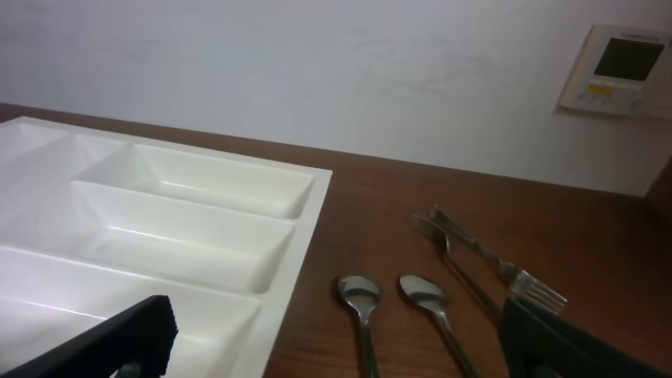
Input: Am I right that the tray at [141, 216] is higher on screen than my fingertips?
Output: yes
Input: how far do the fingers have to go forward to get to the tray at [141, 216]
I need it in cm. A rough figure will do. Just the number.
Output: 24
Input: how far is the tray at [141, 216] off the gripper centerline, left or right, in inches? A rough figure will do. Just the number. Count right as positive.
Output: -8
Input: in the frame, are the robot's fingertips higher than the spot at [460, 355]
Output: yes
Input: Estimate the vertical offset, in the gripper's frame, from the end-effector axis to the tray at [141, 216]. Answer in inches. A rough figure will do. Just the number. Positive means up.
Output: -4
